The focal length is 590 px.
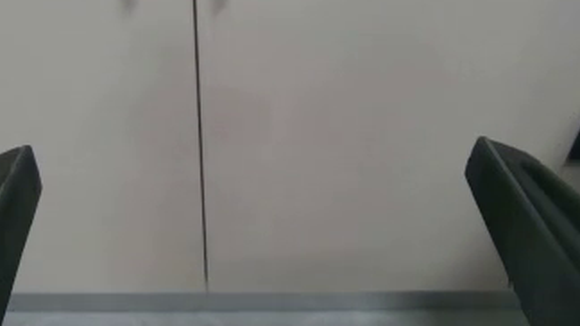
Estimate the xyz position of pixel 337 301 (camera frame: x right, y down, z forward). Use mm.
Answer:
(73, 221, 930)

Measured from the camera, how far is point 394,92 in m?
0.621

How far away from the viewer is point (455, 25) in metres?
0.579

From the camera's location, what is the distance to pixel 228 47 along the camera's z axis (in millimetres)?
564

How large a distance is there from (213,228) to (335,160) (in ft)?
0.585

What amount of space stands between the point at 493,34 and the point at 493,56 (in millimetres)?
24

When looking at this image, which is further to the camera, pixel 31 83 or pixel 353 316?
pixel 353 316

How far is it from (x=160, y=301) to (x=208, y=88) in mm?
441

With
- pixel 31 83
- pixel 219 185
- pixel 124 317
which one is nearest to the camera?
pixel 31 83

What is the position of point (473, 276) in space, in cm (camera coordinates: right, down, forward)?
(25.3, 16.0, 84.0)

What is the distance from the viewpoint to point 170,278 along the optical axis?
780mm

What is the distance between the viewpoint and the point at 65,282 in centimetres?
76.0

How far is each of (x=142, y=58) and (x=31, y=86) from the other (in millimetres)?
121

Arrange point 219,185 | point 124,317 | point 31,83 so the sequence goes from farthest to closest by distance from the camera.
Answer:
1. point 124,317
2. point 219,185
3. point 31,83

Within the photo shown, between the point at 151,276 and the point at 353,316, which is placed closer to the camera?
the point at 151,276

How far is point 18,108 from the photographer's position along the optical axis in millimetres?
578

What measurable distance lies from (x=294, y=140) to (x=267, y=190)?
0.079 m

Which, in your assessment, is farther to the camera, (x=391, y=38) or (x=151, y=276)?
(x=151, y=276)

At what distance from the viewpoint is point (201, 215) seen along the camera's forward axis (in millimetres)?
711

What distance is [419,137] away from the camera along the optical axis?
0.664 m

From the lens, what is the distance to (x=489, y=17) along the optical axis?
0.578 m

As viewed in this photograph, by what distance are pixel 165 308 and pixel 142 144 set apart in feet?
1.235

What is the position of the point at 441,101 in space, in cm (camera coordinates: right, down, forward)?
(15.6, -6.5, 63.6)
